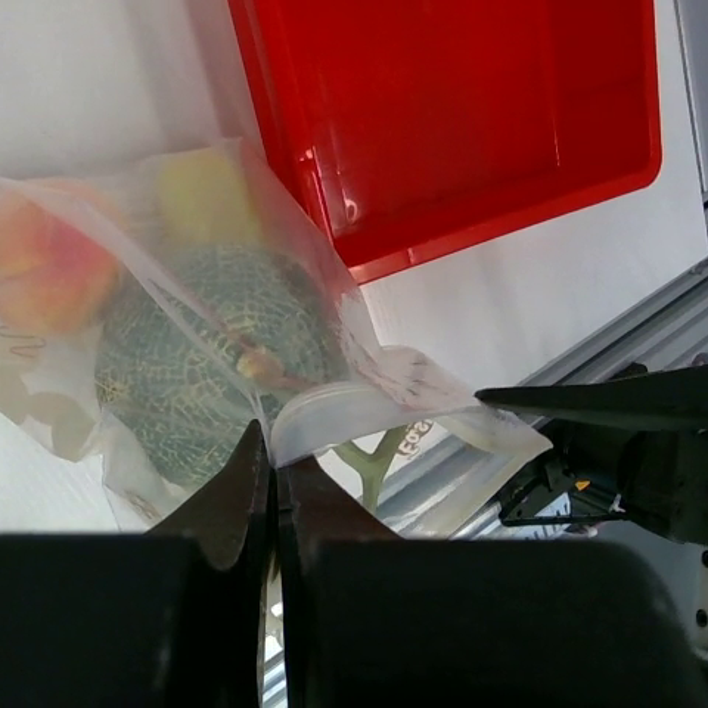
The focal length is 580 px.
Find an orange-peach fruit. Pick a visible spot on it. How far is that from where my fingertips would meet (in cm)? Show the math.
Where the fingertips would meet: pixel (278, 434), depth ≈ 14.9 cm
Orange-peach fruit: pixel (49, 273), depth ≈ 30.9 cm
Forward = object depth - fingertip depth = 30.9 - 14.9 = 16.0 cm
Right of the fingertips ≈ -12.5 cm
Down from the fingertips ≈ -6.6 cm
Total distance = √(forward² + right² + down²) = √(16.0² + (-12.5)² + (-6.6)²) = 21.3 cm
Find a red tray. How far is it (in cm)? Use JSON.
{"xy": [432, 129], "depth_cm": 42.3}
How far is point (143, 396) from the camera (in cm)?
24.8
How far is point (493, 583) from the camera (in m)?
0.031
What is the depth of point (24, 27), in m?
0.315
